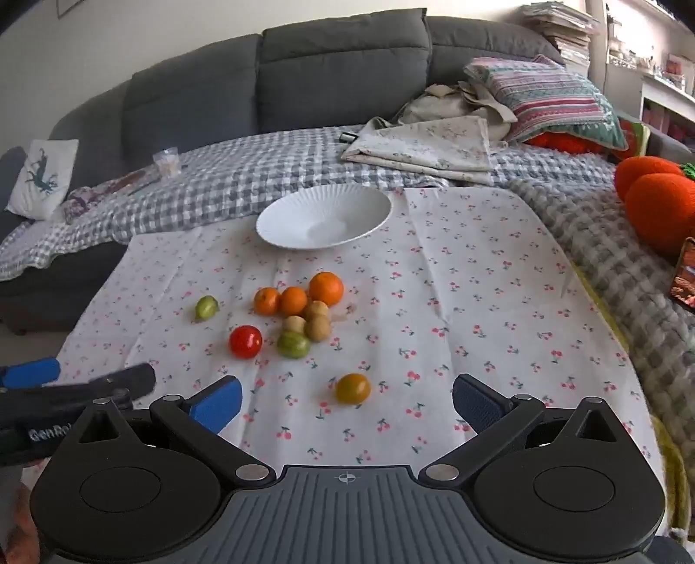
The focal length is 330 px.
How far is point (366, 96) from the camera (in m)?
0.870
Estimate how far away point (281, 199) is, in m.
0.537
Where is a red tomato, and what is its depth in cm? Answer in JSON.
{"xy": [244, 339], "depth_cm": 30.8}
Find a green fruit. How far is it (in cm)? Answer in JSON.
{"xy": [293, 345], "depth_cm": 30.7}
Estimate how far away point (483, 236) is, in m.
0.451
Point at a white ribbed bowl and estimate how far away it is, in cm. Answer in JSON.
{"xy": [334, 214], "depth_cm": 51.4}
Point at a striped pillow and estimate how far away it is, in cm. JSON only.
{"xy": [548, 98], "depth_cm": 57.3}
